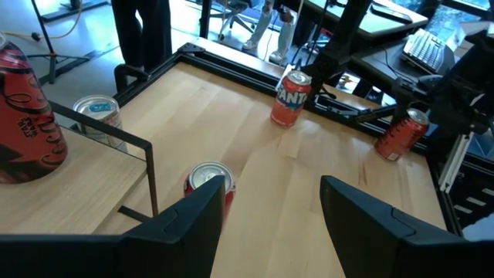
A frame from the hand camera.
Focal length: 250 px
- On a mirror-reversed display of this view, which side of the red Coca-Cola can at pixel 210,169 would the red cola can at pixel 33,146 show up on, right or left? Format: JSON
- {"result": "right"}
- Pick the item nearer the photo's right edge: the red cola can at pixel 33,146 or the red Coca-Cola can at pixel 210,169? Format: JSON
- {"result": "the red Coca-Cola can"}
